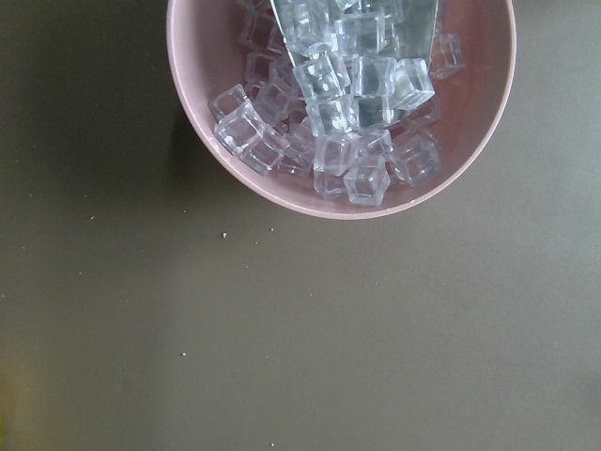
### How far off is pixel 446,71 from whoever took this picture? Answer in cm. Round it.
about 29 centimeters

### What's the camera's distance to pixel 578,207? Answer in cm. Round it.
about 37 centimeters

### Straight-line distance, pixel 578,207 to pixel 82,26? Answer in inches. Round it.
about 17 inches

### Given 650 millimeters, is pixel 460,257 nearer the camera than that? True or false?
true

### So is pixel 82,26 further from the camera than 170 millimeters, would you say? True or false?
true

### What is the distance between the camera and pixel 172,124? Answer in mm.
about 327 millimeters

